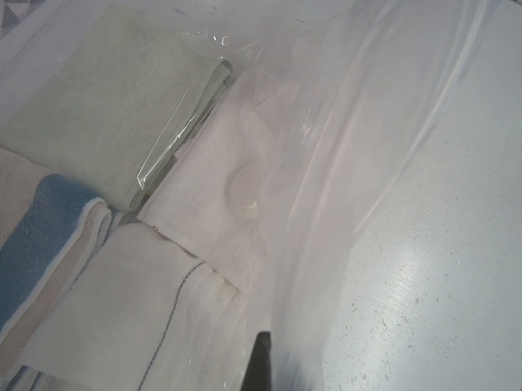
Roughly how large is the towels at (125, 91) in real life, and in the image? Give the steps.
True span ≈ 21.7 cm
Edge pixels: (65, 175), (172, 28)
Apparent span = √((172 − 65)² + (175 − 28)²) = 182 px
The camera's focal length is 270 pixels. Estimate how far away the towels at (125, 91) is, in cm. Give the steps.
Distance = focal length × true span ÷ apparent span = 270 × 21.7 ÷ 182 = 32.2 cm
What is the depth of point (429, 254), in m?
0.285
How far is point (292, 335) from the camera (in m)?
0.254
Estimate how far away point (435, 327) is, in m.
0.264
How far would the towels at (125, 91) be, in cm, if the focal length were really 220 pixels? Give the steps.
Distance = focal length × true span ÷ apparent span = 220 × 21.7 ÷ 182 = 26.2 cm
